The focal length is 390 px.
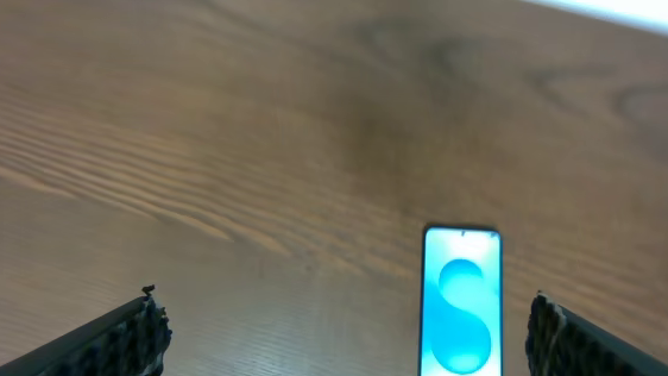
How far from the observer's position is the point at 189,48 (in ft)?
1.383

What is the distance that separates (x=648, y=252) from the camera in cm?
36.6

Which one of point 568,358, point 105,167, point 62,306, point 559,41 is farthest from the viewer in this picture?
point 559,41

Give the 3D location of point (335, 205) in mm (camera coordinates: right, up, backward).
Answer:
(2, -17, -381)

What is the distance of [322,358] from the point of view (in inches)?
13.78

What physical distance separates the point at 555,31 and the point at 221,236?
0.424 metres

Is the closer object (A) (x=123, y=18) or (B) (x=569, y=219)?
(B) (x=569, y=219)

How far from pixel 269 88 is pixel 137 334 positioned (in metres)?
0.354

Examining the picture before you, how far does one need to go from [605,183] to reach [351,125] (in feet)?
0.883

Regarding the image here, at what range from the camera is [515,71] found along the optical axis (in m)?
0.411

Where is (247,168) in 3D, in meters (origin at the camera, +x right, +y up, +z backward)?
(-0.086, 0.020, -0.391)

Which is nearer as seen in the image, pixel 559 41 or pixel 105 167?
pixel 105 167

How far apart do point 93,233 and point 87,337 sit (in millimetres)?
356

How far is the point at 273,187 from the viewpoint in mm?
386

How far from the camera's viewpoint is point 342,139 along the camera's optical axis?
396 millimetres

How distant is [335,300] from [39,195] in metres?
0.306

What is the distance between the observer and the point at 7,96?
0.411 meters

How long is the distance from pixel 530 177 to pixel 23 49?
551 millimetres

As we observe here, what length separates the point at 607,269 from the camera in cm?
36.3

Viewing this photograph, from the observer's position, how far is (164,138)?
399 mm

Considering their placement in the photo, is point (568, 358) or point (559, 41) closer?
point (568, 358)

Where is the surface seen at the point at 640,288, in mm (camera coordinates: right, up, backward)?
(298, -98, -359)

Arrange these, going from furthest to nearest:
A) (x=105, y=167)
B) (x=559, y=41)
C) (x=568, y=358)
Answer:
(x=559, y=41), (x=105, y=167), (x=568, y=358)
